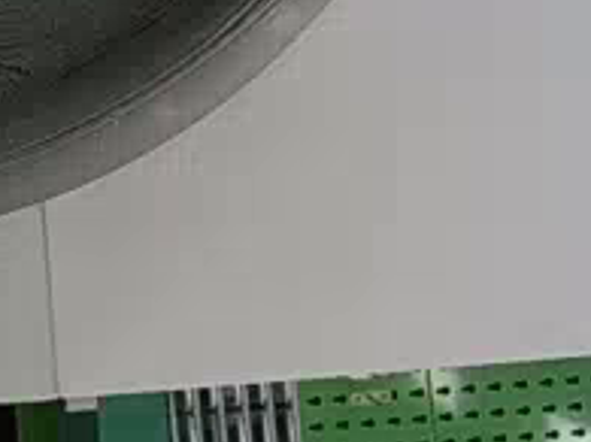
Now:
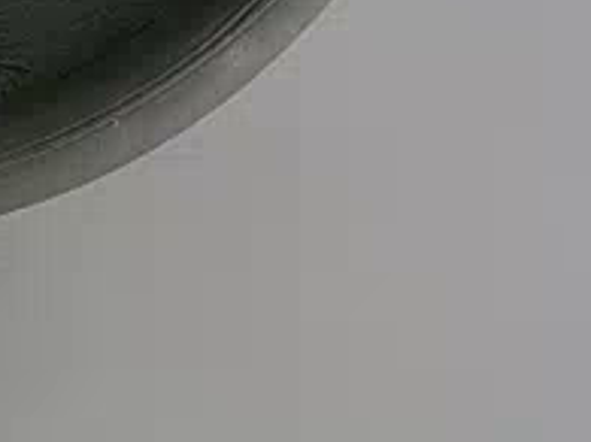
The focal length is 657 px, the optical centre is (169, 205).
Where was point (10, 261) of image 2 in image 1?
[329, 155]
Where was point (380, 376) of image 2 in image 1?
out of view
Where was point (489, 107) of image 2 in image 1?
out of view
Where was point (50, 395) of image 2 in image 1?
[379, 266]
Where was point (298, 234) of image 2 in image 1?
[579, 106]
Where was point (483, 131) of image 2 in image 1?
out of view
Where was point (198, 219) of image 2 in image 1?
[489, 102]
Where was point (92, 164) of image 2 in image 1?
on the gripper
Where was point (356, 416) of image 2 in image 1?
out of view
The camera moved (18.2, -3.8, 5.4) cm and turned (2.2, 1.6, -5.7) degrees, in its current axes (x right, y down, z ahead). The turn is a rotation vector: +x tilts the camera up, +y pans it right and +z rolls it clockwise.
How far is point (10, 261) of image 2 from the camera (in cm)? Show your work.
Same point in image 1: (329, 155)
Lens distortion: small
Corrected for the turn = (329, 155) rotated by (-2.2, -1.6, 5.7) degrees = (312, 196)
Parallax in x = 312 - 10 = 302 px
Pixels from centre = 312 - 169 = 143 px
Depth = (focal length × move right - pixels from centre × move ahead) / parallax = (657 × 18.2 - 143 × 5.4) / 302 = (11957.4 - 772.2) / 302 = 11185.2 / 302 = 37.0 cm
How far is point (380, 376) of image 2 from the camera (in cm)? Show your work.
Same point in image 1: out of view, so can't triangulate
Depth by eye ≈ 36.1 cm
